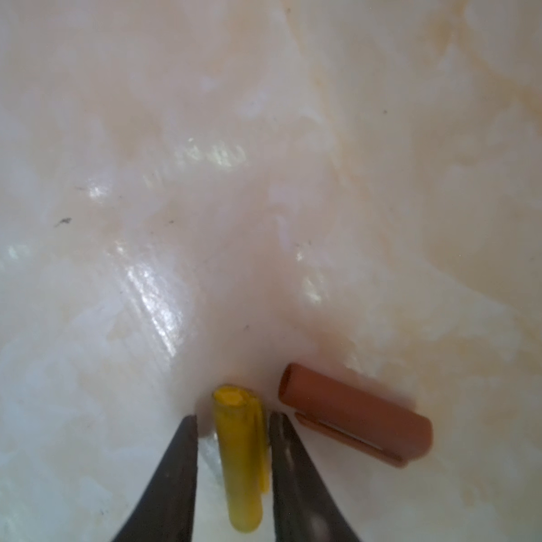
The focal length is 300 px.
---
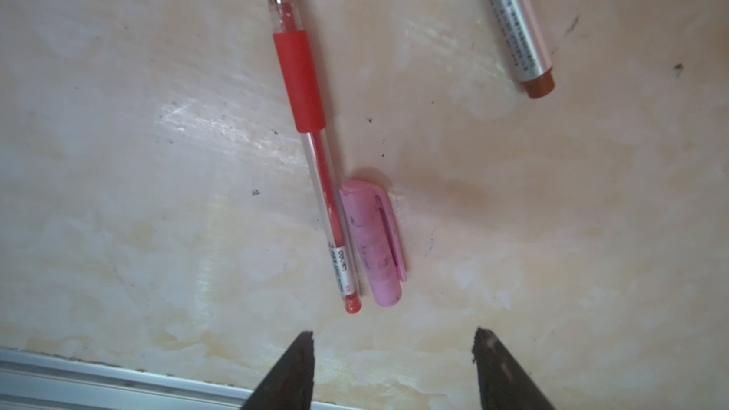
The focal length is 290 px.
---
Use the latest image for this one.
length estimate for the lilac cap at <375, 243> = 5.8 cm
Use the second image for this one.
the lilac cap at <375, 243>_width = 2.0 cm
